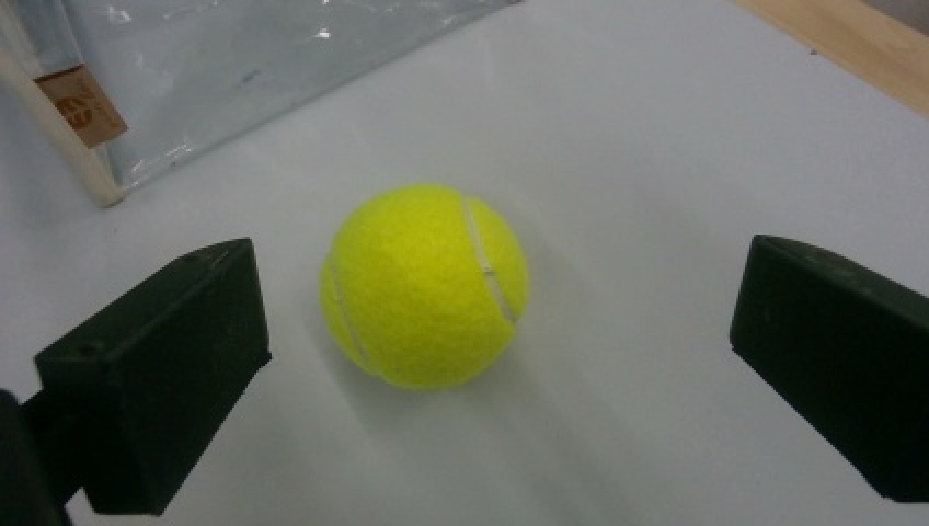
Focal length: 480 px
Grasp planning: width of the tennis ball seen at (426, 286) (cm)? I'd estimate 6.0 centimeters.
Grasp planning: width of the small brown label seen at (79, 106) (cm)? I'd estimate 1.7 centimeters.
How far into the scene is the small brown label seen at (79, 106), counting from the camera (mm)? 187 millimeters.
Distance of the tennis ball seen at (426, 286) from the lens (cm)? 13.0 centimeters or so.
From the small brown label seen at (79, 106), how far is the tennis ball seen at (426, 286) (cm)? I'd say 16.7 centimeters.
